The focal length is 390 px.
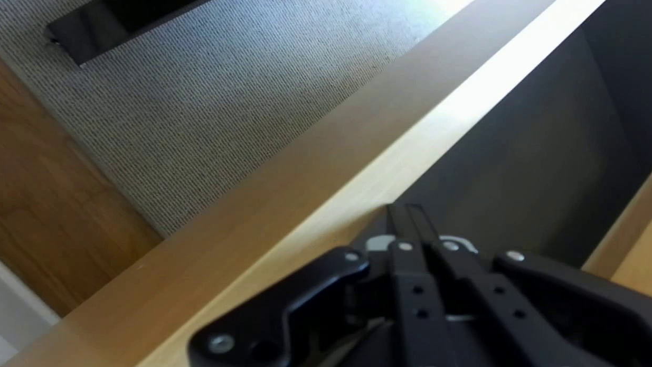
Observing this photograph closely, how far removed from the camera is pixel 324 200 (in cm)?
14.8

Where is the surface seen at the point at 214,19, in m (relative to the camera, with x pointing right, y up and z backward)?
(-0.231, 0.339, -0.806)

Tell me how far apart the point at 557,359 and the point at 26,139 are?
0.836m

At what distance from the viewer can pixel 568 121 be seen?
0.469 meters

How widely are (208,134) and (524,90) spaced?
0.593 metres

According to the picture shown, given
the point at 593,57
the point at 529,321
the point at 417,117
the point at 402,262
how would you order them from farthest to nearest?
the point at 593,57 → the point at 417,117 → the point at 402,262 → the point at 529,321

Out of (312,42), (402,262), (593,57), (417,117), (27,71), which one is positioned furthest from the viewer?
(312,42)

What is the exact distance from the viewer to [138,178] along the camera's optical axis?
753 mm

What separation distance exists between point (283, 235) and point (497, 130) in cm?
34.4

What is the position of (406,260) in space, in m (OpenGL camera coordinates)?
(0.024, -0.023, -0.118)

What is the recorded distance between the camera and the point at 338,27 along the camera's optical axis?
924mm

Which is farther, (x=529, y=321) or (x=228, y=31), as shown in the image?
(x=228, y=31)

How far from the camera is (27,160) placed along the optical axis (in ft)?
2.234

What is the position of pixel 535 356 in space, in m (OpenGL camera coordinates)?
(0.039, -0.033, -0.072)

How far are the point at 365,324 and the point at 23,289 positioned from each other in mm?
772

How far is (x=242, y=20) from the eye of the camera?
831 mm

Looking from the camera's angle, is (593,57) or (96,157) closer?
(593,57)

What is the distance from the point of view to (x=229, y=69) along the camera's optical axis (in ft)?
2.689

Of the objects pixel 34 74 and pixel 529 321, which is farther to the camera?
pixel 34 74

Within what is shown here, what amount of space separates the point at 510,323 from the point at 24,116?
831mm

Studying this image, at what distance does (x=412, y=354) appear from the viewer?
72mm

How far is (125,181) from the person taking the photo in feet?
2.439

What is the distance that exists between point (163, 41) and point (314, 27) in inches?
13.03
